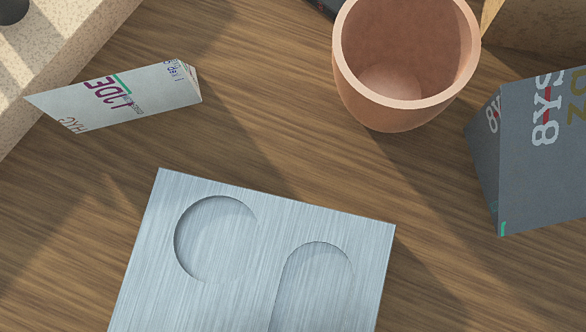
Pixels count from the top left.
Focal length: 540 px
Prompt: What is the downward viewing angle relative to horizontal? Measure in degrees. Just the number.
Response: 76

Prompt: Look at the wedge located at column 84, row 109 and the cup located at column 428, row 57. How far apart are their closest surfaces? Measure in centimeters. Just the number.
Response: 6.7

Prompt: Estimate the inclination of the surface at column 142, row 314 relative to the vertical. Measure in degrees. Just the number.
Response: 90

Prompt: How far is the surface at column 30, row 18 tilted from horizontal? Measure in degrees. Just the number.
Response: 0

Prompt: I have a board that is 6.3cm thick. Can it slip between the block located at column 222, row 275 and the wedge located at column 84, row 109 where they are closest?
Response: Nope

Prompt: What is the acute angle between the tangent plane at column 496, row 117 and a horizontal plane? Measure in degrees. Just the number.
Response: 90

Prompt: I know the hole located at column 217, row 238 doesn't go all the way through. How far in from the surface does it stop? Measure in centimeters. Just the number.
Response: 0.5

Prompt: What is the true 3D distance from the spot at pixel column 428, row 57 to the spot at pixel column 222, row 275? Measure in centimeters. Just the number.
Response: 14.4

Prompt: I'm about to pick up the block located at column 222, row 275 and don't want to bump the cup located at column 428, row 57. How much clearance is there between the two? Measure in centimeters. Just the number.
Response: 4.1

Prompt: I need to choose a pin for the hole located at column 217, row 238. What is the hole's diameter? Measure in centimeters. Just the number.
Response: 4.0

